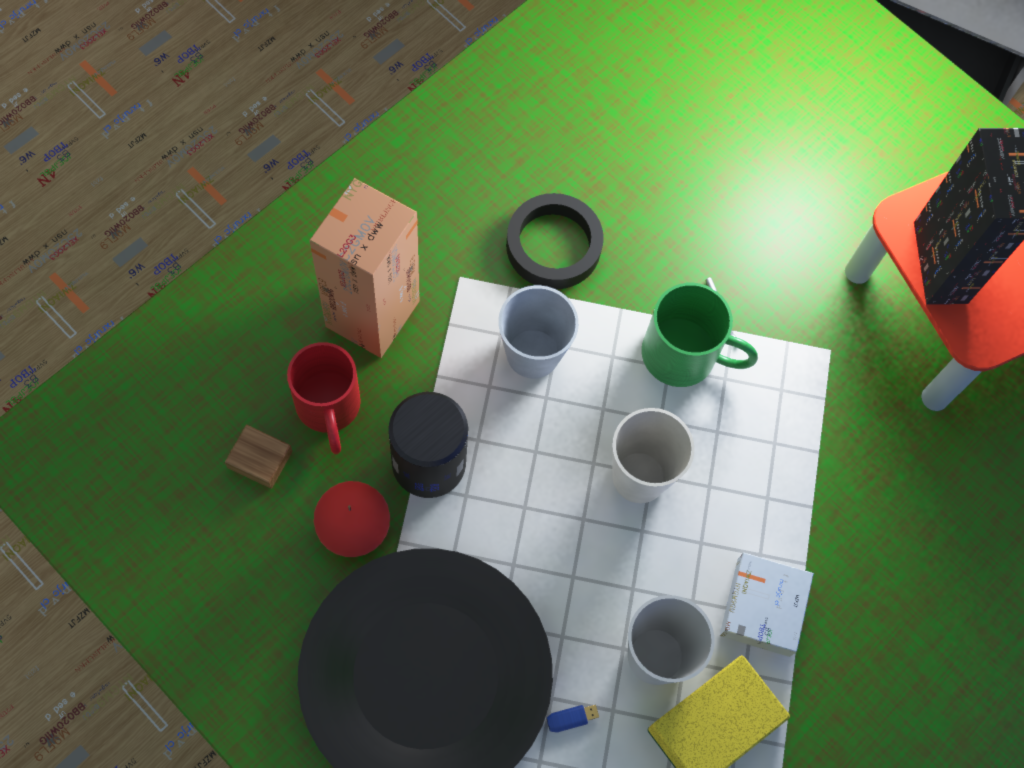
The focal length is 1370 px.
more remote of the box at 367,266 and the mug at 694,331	mug
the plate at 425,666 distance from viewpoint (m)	1.3
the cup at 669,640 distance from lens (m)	1.3
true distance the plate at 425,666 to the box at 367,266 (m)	0.4
